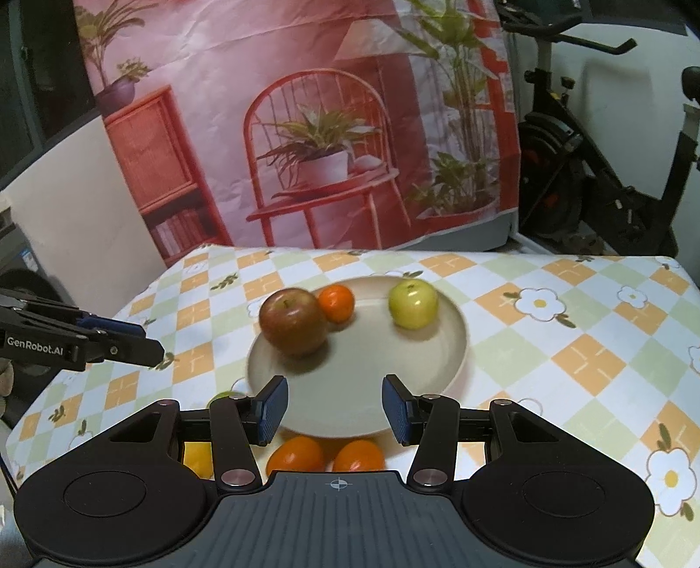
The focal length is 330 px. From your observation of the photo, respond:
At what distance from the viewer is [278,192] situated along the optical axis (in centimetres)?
85.7

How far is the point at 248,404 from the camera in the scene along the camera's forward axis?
10.5cm

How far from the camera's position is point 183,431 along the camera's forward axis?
8.6cm

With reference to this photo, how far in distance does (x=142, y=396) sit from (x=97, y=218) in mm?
1040

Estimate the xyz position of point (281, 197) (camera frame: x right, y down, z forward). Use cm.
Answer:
(-15.1, -30.2, 86.7)

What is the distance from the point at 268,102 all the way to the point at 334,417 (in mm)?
788

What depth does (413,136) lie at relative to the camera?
866mm

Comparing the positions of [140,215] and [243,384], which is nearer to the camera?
[243,384]

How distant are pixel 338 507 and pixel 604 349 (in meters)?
0.293

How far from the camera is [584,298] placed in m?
0.273

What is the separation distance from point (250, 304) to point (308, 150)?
1.887ft

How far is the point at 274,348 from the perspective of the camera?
32.0cm

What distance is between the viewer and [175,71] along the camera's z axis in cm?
59.1

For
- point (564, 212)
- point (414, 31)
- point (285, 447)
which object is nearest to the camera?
point (285, 447)

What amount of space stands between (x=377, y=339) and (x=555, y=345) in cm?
16.9

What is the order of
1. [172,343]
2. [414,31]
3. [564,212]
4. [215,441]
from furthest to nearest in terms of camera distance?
[564,212] → [414,31] → [172,343] → [215,441]

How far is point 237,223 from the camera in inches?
34.02

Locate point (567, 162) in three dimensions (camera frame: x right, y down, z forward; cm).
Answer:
(79.2, -49.0, 82.9)

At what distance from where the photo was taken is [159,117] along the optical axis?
2.112 feet

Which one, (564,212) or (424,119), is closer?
(424,119)

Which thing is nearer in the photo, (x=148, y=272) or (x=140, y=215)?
(x=140, y=215)

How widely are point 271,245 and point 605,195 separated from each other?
43.63 inches

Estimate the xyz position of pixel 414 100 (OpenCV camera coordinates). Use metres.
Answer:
(0.232, -0.602, 0.803)
